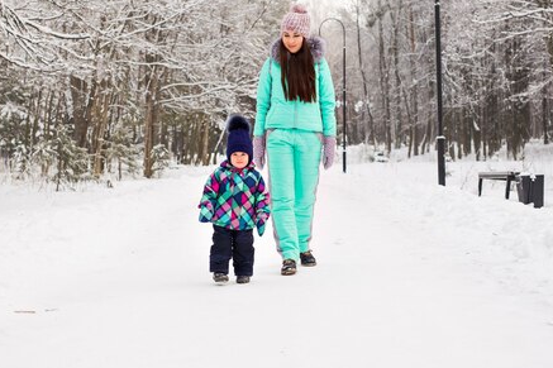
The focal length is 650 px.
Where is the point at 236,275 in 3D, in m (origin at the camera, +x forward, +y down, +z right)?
(5.49, 0.76, -0.34)

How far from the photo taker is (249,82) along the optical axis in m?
25.9

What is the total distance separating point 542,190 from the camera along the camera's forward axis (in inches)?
533

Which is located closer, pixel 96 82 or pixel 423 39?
pixel 96 82

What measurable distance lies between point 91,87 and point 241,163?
1472 centimetres

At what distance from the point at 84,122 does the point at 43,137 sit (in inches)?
629

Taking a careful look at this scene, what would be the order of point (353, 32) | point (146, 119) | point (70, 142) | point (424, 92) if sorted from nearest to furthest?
point (70, 142)
point (146, 119)
point (424, 92)
point (353, 32)

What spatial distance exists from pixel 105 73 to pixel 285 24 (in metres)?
12.6

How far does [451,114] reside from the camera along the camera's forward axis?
38955 millimetres

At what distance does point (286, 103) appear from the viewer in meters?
5.76

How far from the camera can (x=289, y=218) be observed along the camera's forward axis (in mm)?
5713

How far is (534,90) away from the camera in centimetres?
2458

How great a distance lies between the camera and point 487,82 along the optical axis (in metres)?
34.7

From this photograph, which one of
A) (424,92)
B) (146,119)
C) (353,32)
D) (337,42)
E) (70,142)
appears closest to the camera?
(70,142)

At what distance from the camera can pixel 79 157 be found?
16126 mm

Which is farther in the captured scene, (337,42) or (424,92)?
(337,42)

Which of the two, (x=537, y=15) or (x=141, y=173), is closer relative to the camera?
(x=537, y=15)

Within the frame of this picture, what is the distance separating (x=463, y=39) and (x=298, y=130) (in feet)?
65.0

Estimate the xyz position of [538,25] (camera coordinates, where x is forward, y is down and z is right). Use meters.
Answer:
(22.61, -5.42, 8.95)

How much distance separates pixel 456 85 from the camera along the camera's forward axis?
33.0 m

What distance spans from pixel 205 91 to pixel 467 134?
2148 centimetres

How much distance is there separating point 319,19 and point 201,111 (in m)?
39.6

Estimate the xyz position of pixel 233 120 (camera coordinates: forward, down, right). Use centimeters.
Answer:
(557, -54, -37)
